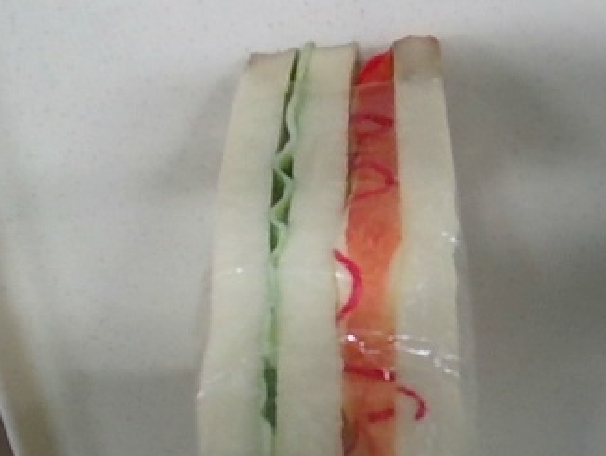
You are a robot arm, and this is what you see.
Find the distance between the spot at pixel column 328, row 432 and the camera. Report lengths in inches.
The distance from the camera to the spot at pixel column 328, row 432 is 4.8 inches.
Find the distance between the spot at pixel column 333, row 19 and the camera. Report lengths in inches.
The distance from the camera to the spot at pixel column 333, row 19 is 6.9 inches.
Find the distance between the spot at pixel column 575, row 332 and the camera. Report lengths in inches.
The distance from the camera to the spot at pixel column 575, row 332 is 7.6 inches.
Find the distance between the spot at pixel column 551, row 339 and the camera. Report lengths in inches.
The distance from the camera to the spot at pixel column 551, row 339 is 7.7 inches.
